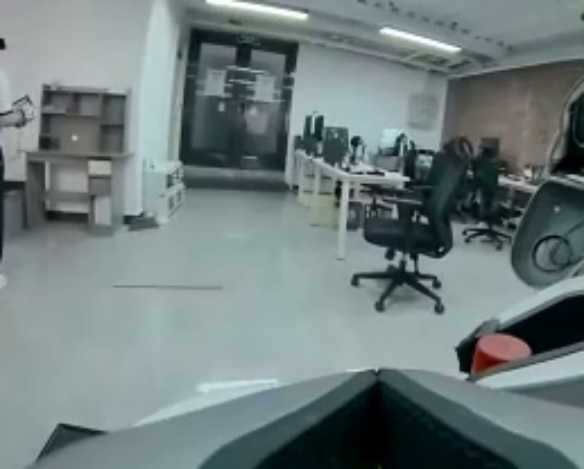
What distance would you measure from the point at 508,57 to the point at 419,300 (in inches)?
159.11

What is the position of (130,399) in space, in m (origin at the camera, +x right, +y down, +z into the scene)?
(-0.690, 0.684, 1.386)

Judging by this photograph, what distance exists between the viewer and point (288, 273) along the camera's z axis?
2733 mm

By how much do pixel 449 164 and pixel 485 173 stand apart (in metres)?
1.849

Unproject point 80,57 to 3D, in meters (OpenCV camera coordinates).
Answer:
(-2.189, -1.649, 3.050)

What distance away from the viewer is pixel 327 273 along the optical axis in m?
2.770

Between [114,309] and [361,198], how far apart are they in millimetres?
2969

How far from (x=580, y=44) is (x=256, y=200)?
16.516ft

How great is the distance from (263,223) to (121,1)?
2.801 metres

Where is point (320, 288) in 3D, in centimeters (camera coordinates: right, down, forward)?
(19.6, 39.5, 249.0)

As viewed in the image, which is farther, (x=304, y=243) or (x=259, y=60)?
(x=259, y=60)

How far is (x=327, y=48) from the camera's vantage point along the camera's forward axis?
4.552 metres

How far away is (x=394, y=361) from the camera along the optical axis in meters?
1.700

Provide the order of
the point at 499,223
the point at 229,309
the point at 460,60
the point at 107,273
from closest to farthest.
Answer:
1. the point at 229,309
2. the point at 107,273
3. the point at 499,223
4. the point at 460,60

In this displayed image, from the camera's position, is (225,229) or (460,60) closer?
(225,229)

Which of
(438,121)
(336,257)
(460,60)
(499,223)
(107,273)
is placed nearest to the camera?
(107,273)

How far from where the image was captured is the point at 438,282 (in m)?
2.482

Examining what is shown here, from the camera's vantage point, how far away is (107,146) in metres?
3.322

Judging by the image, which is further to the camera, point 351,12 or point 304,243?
point 351,12

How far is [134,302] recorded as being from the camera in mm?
2143

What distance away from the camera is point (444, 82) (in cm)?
455.3

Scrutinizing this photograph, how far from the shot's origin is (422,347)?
179.1 cm

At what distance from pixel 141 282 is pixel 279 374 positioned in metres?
1.299
